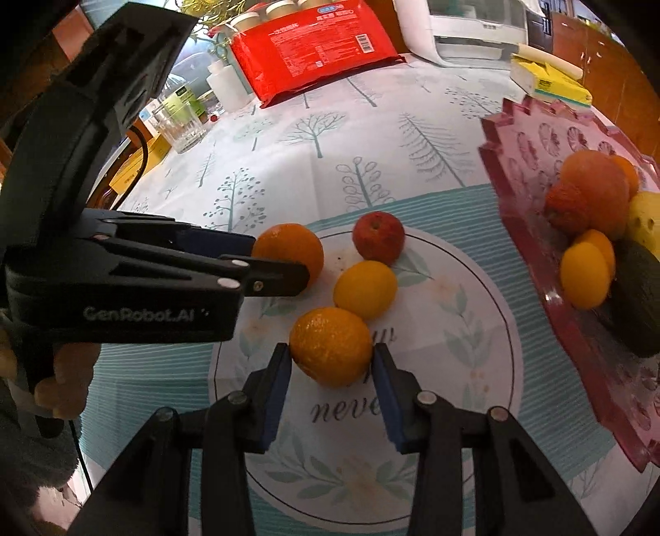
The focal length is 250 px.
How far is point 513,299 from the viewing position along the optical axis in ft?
0.42

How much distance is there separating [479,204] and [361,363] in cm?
14.9

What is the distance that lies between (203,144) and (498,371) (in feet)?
1.70

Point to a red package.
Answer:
(314,45)

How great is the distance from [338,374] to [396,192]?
0.486 ft

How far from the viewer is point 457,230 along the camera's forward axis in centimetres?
15.9

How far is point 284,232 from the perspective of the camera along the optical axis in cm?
14.5

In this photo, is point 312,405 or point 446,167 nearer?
point 312,405

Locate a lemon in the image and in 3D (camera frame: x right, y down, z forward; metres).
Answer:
(365, 290), at (0.018, 0.003, 0.130)

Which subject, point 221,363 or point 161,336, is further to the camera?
point 221,363

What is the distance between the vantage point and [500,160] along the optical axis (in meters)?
0.09

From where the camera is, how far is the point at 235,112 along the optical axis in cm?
41.1

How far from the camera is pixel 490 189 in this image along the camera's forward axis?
0.546ft

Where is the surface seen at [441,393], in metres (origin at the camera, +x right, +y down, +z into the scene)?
(0.060, 0.060, 0.118)

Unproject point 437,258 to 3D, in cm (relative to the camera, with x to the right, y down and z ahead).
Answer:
(6.9, -1.7, 15.5)

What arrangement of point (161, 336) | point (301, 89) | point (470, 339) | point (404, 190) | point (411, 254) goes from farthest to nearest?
point (301, 89)
point (404, 190)
point (411, 254)
point (470, 339)
point (161, 336)

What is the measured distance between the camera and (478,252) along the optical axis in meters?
0.15

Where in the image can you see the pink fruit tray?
(532,136)

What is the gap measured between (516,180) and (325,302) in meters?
0.14

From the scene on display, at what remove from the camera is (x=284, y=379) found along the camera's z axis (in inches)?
4.09

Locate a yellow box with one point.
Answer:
(549, 81)

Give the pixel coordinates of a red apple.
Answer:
[378,237]
